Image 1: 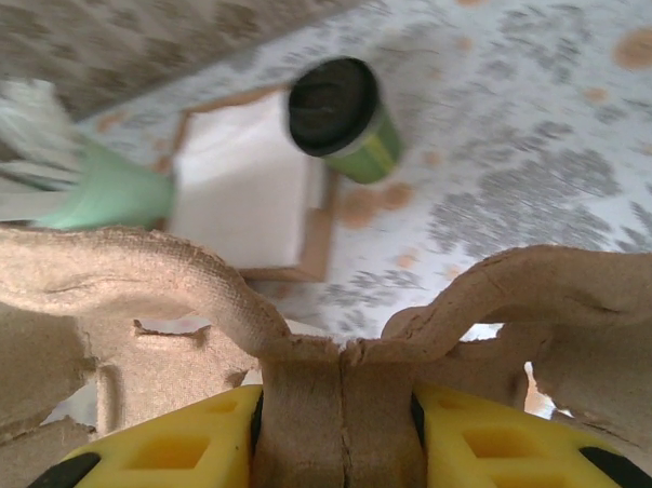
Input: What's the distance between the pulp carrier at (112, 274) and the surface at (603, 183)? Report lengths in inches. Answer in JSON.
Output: {"value_in": 14.8}
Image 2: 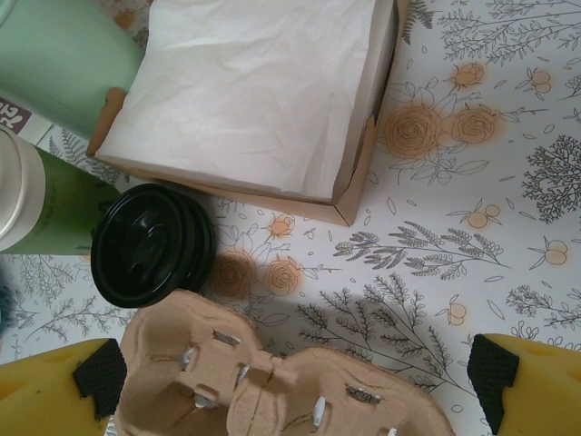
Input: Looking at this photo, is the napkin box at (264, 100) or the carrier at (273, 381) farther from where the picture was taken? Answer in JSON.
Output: {"value": "napkin box"}
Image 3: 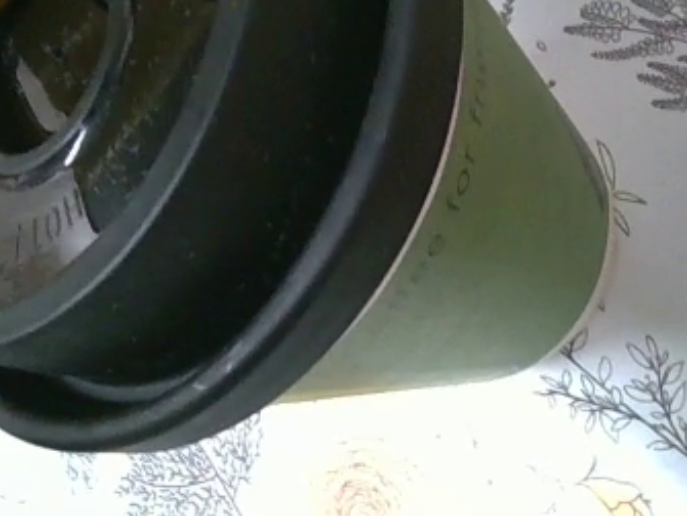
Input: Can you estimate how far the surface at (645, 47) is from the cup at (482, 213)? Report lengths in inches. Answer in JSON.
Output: {"value_in": 3.8}
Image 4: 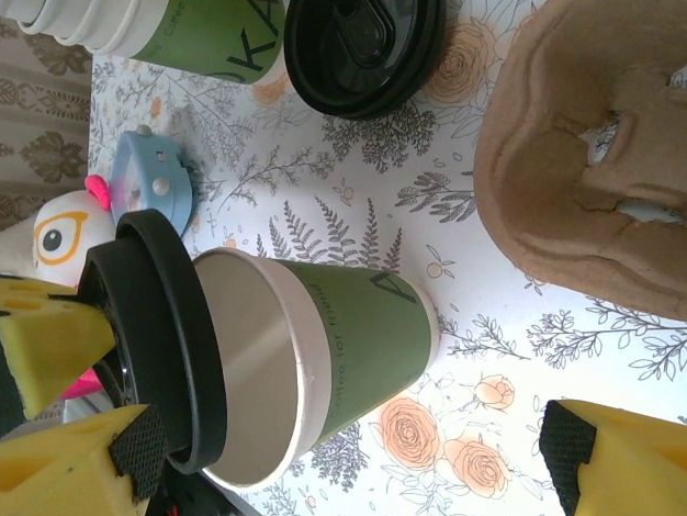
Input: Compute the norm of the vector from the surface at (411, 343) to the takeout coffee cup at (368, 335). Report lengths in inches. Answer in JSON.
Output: {"value_in": 1.4}
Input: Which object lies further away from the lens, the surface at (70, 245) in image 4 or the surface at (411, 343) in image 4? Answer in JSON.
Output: {"value": "surface at (70, 245) in image 4"}
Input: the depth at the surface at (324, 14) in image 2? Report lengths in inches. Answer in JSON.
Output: {"value_in": 9.7}
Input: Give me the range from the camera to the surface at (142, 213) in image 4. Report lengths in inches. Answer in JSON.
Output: {"value_in": 5.5}
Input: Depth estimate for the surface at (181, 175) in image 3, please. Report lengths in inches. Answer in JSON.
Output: {"value_in": 2.8}
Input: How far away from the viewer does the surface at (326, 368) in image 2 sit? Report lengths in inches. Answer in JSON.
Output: {"value_in": 9.0}
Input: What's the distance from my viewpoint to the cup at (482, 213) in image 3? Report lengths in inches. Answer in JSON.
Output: {"value_in": 4.0}
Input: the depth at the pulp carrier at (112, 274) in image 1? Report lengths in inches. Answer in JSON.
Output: {"value_in": 2.8}
